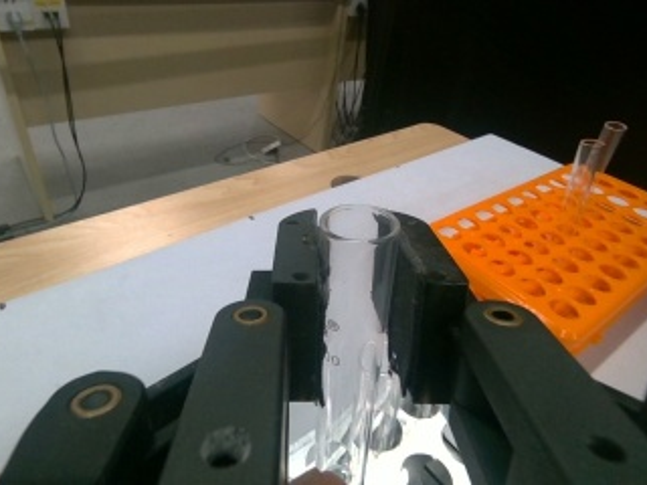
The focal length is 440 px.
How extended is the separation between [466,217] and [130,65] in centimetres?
135.8

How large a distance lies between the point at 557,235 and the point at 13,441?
0.373 meters

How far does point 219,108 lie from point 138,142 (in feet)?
1.849

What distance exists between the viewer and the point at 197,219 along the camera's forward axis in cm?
42.1

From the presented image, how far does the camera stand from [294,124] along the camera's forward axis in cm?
207.8

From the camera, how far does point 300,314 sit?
3.15 inches

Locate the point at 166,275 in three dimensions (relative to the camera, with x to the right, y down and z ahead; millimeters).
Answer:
(-118, 25, 325)

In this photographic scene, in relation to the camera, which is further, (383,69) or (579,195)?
(383,69)

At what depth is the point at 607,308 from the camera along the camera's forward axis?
278 mm

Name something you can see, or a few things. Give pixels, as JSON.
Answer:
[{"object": "clear glass test tube", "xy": [358, 304]}]

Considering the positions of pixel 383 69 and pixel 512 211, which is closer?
pixel 512 211

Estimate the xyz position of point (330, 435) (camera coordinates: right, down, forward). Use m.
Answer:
(0.001, 0.042, 0.094)

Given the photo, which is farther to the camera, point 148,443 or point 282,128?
point 282,128

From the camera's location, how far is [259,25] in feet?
5.055

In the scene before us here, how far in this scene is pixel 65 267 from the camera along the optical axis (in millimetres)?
345

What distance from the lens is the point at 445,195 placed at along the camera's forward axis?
467mm

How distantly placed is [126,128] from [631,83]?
193.8 centimetres

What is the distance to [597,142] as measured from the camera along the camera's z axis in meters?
0.312
